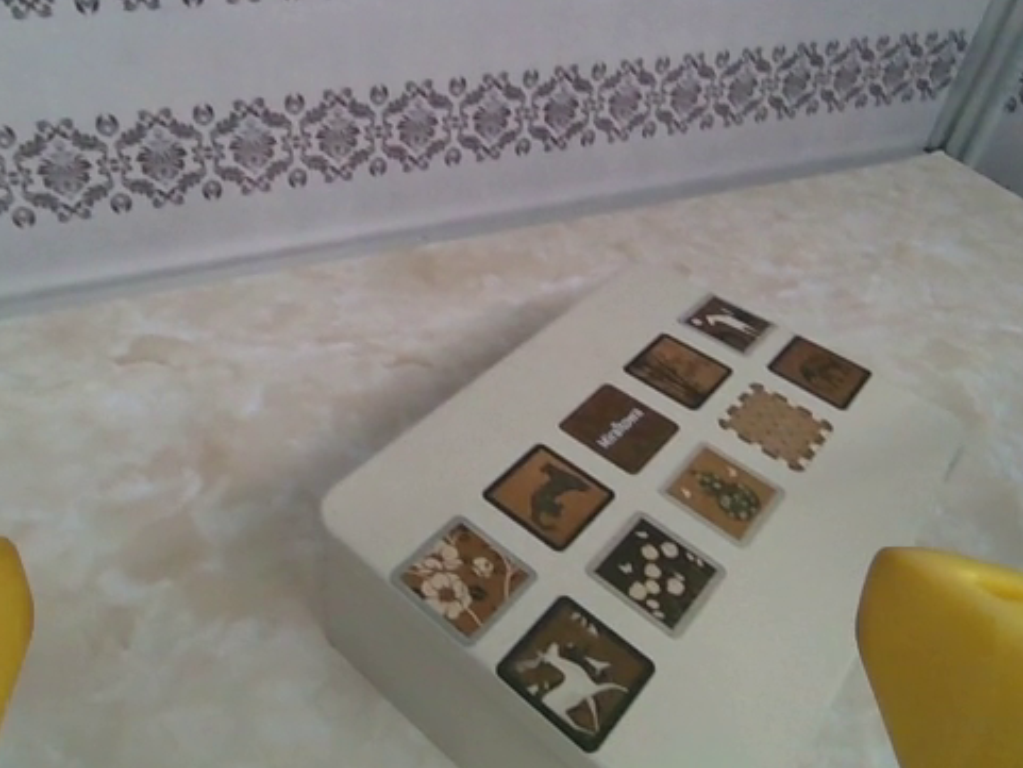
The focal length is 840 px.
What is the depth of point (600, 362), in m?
0.39
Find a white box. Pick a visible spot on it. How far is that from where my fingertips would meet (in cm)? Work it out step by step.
Where the fingertips would meet: at (444, 587), depth ~ 9.4 cm
White box: at (736, 594), depth ~ 29.6 cm
Forward = object depth - fingertip depth = 29.6 - 9.4 = 20.2 cm
Right of the fingertips ~ 10.6 cm
Down from the fingertips ~ 7.7 cm
Distance = sqrt(forward**2 + right**2 + down**2) = sqrt(20.2**2 + 10.6**2 + 7.7**2) = 24.1 cm
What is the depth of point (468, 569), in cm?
29.8
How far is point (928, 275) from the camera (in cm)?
62.4
